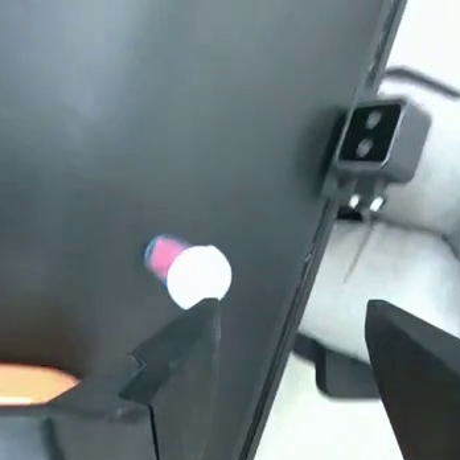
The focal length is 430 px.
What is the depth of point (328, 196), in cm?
28.5
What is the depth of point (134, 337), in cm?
24.5
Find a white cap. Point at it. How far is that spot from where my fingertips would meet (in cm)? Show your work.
Where the fingertips would meet: at (296, 316), depth ≈ 11.0 cm
White cap: at (187, 275), depth ≈ 19.1 cm
Forward = object depth - fingertip depth = 19.1 - 11.0 = 8.1 cm
Right of the fingertips ≈ -4.1 cm
Down from the fingertips ≈ -0.4 cm
Total distance = √(forward² + right² + down²) = √(8.1² + (-4.1)² + (-0.4)²) = 9.1 cm
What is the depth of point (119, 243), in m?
0.236
